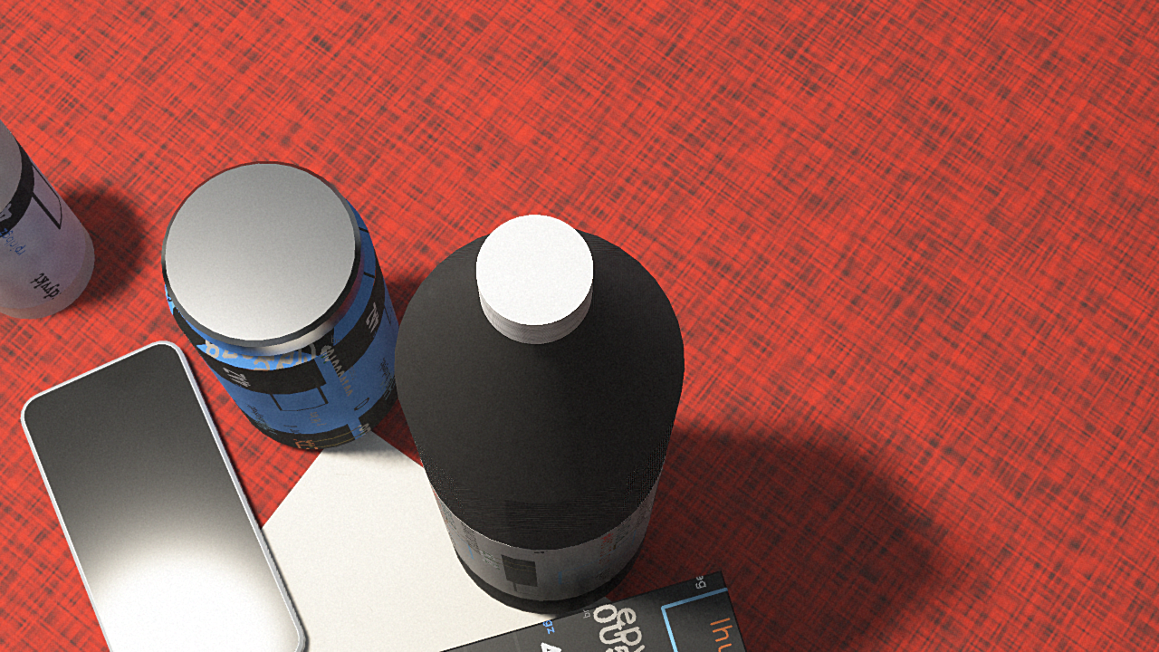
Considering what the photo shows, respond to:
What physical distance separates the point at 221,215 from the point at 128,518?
0.18 metres

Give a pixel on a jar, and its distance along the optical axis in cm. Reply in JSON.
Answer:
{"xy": [284, 302], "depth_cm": 57.3}

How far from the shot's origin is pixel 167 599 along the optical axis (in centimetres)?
67.8

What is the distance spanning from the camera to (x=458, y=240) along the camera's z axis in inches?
29.18

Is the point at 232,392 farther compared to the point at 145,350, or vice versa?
the point at 145,350

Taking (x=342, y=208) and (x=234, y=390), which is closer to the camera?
(x=342, y=208)

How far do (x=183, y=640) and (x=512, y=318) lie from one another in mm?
340

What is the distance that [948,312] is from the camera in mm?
732

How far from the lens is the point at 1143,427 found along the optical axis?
2.347 feet

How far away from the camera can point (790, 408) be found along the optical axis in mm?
717

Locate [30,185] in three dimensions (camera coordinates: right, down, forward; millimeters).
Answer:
(-225, -58, 648)

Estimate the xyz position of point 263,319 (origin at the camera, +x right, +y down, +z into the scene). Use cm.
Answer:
(-11.4, -0.2, 57.1)

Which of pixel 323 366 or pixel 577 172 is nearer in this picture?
pixel 323 366

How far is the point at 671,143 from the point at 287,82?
188 millimetres

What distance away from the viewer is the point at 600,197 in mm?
749

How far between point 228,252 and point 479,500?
0.525 feet

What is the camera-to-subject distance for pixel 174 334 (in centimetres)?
72.6

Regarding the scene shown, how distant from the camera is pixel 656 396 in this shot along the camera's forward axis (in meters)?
0.46
